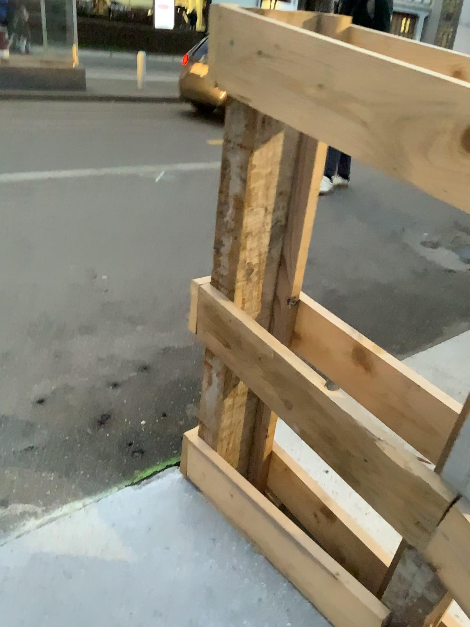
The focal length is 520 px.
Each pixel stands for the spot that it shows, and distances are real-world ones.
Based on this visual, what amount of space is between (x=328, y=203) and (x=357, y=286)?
1.50 meters

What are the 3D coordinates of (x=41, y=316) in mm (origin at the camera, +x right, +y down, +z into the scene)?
(-810, 39, 2186)

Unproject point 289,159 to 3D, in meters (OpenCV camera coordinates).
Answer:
(0.10, -0.28, 0.98)

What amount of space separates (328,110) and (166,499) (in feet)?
3.28

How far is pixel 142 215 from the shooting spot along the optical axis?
11.6 ft

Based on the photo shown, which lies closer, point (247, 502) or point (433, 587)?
point (433, 587)

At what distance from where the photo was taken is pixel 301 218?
102 cm

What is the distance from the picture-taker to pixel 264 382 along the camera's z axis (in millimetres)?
1012

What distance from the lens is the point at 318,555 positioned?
1028mm

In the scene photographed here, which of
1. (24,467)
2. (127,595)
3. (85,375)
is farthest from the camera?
(85,375)

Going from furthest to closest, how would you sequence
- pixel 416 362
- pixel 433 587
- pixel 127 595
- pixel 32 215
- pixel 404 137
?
pixel 32 215, pixel 416 362, pixel 127 595, pixel 433 587, pixel 404 137

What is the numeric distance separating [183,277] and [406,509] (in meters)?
2.03

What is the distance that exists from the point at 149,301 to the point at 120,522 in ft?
4.17

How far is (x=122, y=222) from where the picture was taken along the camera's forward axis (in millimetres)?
3385

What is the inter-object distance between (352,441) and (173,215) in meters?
2.92

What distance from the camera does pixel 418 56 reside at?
2.57 ft

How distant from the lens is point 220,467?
123 cm

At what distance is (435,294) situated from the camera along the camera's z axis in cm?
266

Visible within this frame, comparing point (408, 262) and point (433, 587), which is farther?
point (408, 262)

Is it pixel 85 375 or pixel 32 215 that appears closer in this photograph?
pixel 85 375

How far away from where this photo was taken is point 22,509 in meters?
1.25

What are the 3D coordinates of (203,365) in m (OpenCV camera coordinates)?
(-0.07, 0.13, 1.20)

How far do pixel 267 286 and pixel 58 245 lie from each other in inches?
84.5
